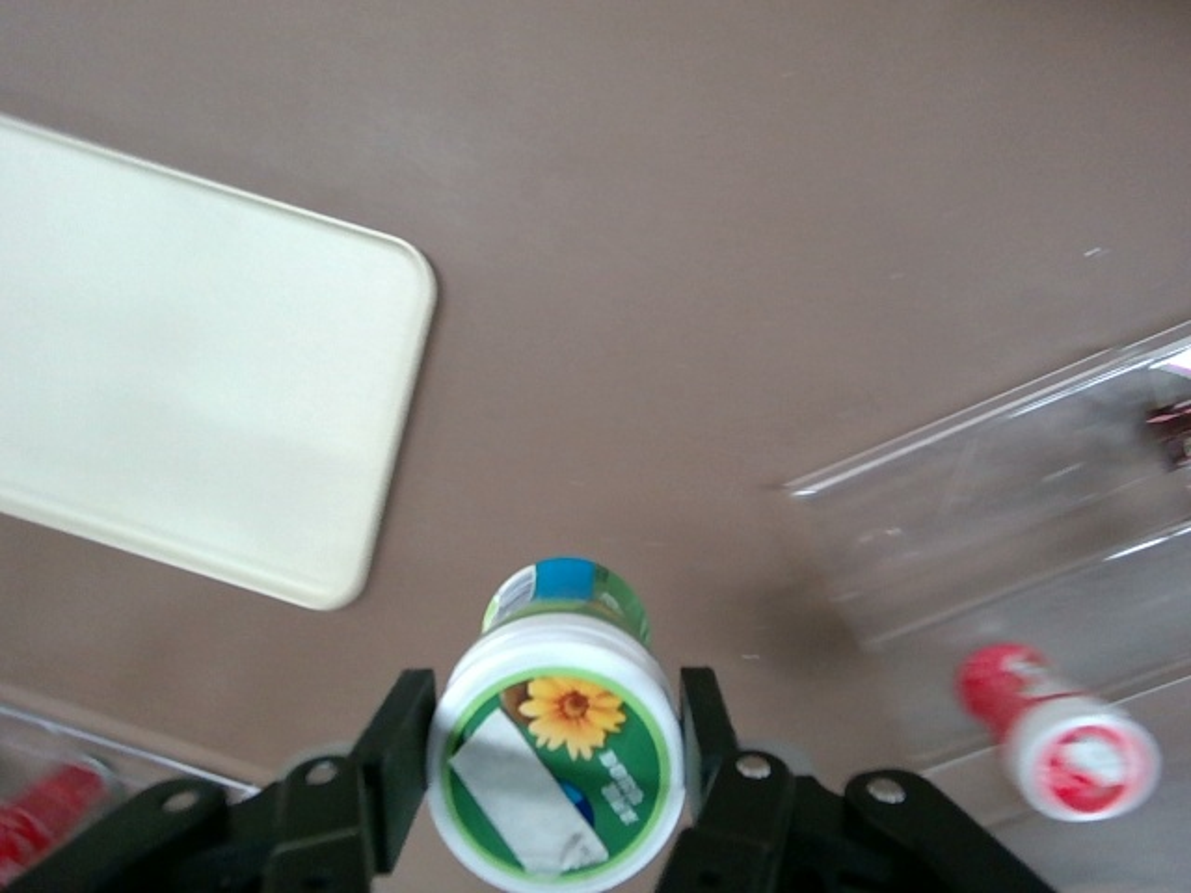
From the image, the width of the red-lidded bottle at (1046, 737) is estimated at 5.8 centimetres.
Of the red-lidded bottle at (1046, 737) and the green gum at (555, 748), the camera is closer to the green gum.
